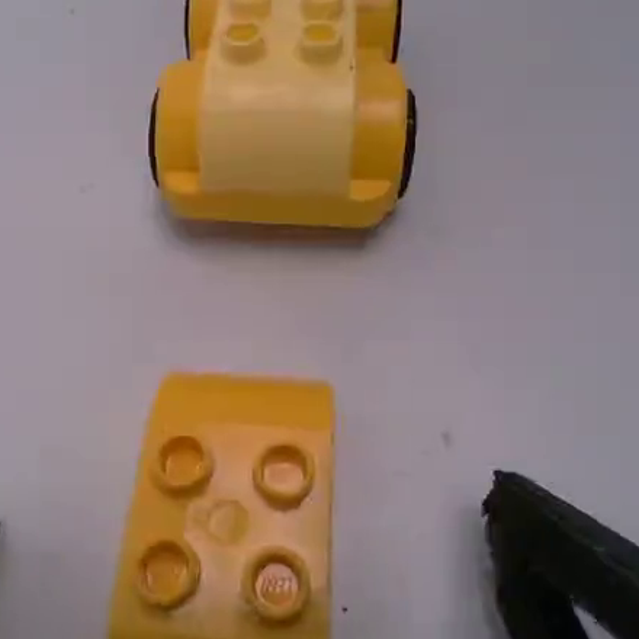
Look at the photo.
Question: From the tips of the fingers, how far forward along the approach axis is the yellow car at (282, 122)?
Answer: The yellow car at (282, 122) is 5.1 cm ahead.

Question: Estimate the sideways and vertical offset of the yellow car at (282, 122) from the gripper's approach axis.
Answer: Move 0.9 cm right and 5.4 cm up.

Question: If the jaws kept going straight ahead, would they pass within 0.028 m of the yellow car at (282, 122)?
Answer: no

